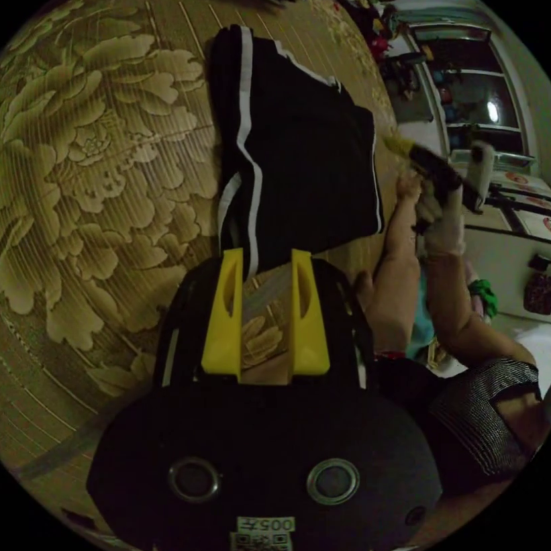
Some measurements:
Does the gap between the lens and the spot at pixel x=221, y=150 exceed 4.4 inches?
A) No
B) Yes
B)
Does the gap between the lens and the spot at pixel x=205, y=219 exceed 10 inches?
A) No
B) Yes
A)
Does the gap between the lens and the spot at pixel x=380, y=269 exceed 10 inches?
A) Yes
B) No
A)
Does the gap between the lens and the spot at pixel x=192, y=213 exceed 10 inches?
A) Yes
B) No
B)
Does the gap between the lens and the spot at pixel x=398, y=328 exceed 41 inches?
A) No
B) Yes
A)
Does the gap between the lens and the spot at pixel x=256, y=287 exceed 23 inches?
A) No
B) Yes
A)
does the spot at pixel x=167, y=231 sit further than 3 inches away from the lens
A) No
B) Yes
B)
How far does the spot at pixel x=221, y=150 sit from the spot at pixel x=205, y=219?
A) 7 inches
B) 14 inches
C) 2 inches
D) 3 inches
D)
